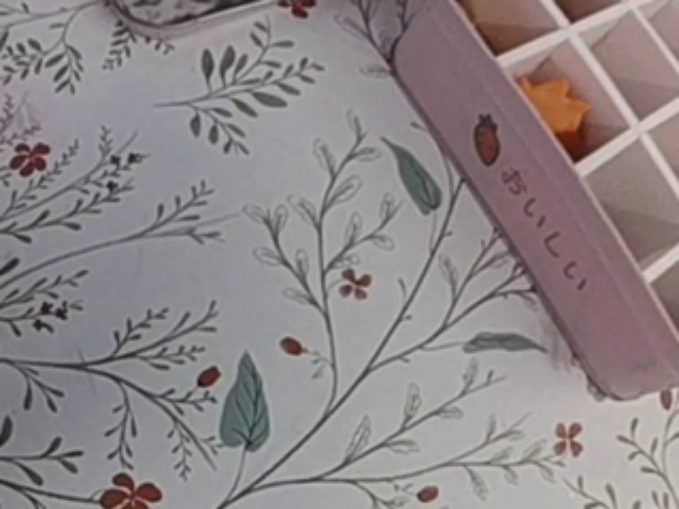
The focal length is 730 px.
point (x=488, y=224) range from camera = 28.5 centimetres
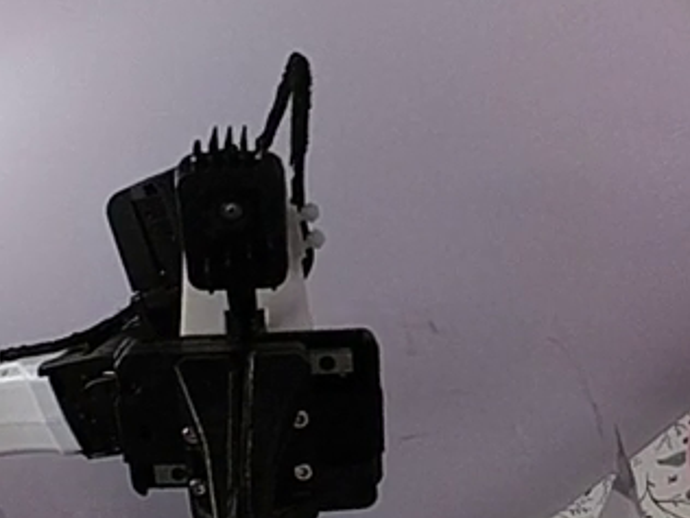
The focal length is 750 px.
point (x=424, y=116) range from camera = 66.8 centimetres
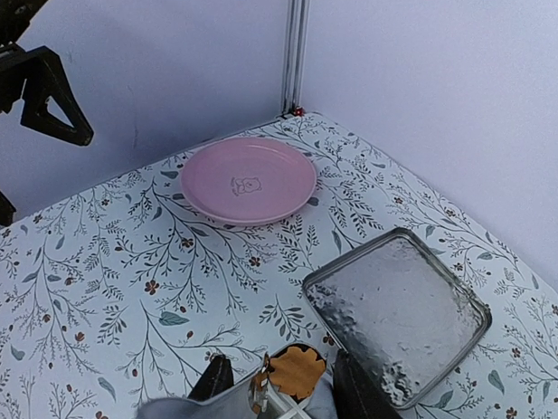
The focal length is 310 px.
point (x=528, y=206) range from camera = 35.7 centimetres
